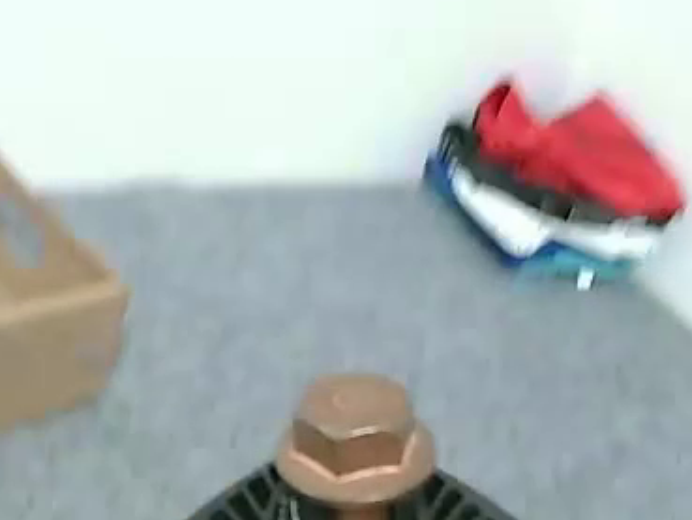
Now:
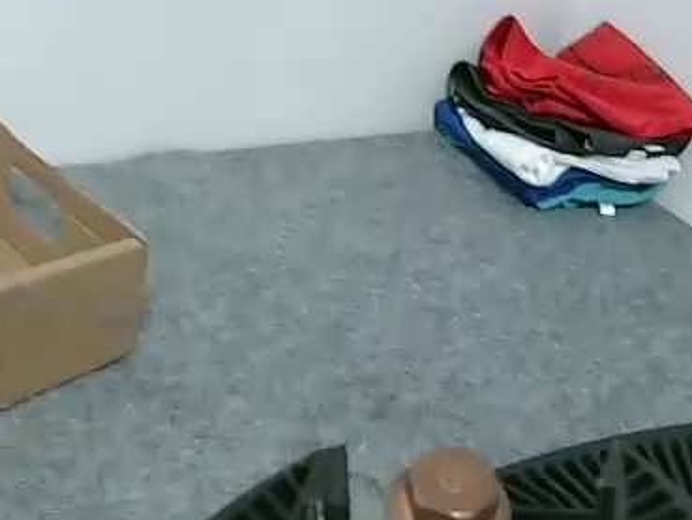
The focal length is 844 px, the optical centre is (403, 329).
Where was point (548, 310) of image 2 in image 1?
[518, 380]
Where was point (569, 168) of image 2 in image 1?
[551, 237]
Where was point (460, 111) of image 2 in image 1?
[449, 170]
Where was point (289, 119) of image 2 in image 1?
[282, 162]
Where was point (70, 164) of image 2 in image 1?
[59, 190]
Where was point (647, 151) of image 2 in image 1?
[629, 226]
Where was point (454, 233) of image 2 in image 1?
[433, 293]
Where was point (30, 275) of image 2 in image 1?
[8, 314]
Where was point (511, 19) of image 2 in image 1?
[508, 85]
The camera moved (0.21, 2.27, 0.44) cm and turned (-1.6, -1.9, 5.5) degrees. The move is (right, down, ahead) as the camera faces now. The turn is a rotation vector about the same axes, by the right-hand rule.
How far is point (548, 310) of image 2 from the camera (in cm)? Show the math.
Same point in image 1: (518, 380)
Lens distortion: small
Corrected for the turn = (518, 380) rotated by (1.6, 1.9, -5.5) degrees = (550, 344)
Parallax in y = 344 - 310 = 34 px
Pixels from centre = 344 - 329 = 15 px
Depth = (focal length · move down - pixels from centre · move ahead) / parallax = (844 · 2.27 - 15 · 0.44) / 34 = (1915.88 - 6.6) / 34 = 1909.28 / 34 = 56.2 cm
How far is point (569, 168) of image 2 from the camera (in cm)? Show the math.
Same point in image 1: (551, 237)
Lens distortion: small
Corrected for the turn = (551, 237) rotated by (1.6, 1.9, -5.5) degrees = (570, 197)
Parallax in y = 197 - 168 = 29 px
Pixels from centre = 197 - 329 = -132 px
Depth = (focal length · move down - pixels from centre · move ahead) / parallax = (844 · 2.27 - (-132) · 0.44) / 29 = (1915.88 - (-58.08)) / 29 = 1973.96 / 29 = 68.1 cm
